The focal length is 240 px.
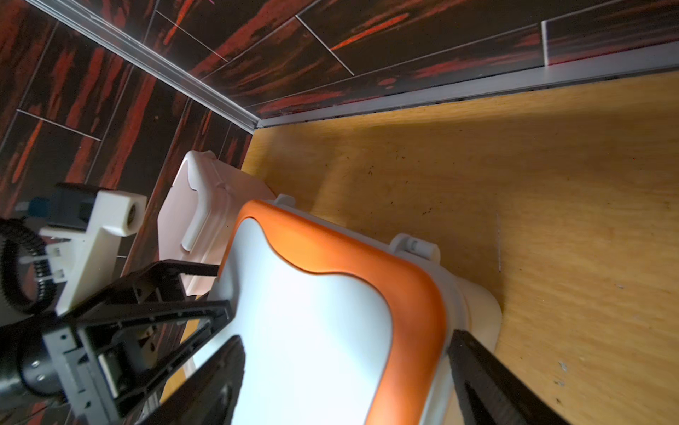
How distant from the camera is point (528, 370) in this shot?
183 mm

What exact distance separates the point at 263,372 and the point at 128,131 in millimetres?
640

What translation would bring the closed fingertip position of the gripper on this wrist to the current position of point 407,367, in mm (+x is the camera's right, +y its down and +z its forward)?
(25, 8, 0)

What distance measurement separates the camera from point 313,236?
0.477 feet

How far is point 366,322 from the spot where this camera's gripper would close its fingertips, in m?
0.019

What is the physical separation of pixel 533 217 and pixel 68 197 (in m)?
0.360

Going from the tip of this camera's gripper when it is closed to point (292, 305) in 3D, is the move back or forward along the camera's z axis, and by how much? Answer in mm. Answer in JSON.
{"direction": "forward", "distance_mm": 50}

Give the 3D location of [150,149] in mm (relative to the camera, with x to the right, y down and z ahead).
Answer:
(-464, -138, 568)

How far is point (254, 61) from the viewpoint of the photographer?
0.404 m

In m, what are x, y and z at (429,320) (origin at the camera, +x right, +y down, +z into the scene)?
(0.034, 0.041, 0.095)

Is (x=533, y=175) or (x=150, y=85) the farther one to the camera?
(x=150, y=85)

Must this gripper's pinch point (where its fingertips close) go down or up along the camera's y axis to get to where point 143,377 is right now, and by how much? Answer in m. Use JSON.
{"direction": "down", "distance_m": 0.047}

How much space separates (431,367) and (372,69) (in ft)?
1.112

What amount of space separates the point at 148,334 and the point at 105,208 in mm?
91

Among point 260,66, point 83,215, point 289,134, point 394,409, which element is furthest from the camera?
point 289,134

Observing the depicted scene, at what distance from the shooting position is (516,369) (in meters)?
0.187

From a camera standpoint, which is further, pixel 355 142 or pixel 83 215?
pixel 355 142

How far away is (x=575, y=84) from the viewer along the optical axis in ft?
0.704

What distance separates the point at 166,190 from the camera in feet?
1.982

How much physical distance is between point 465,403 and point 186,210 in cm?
38.0

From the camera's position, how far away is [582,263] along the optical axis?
0.589 ft

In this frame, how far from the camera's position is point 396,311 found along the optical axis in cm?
10.3

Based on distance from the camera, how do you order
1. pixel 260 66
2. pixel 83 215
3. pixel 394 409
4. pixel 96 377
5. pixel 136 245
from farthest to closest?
1. pixel 136 245
2. pixel 260 66
3. pixel 83 215
4. pixel 96 377
5. pixel 394 409

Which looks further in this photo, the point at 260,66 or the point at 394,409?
the point at 260,66

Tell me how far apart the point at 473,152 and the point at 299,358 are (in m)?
0.247

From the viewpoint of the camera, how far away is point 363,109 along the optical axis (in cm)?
39.4

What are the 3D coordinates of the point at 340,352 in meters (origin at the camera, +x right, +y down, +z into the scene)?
(-0.002, 0.065, 0.117)
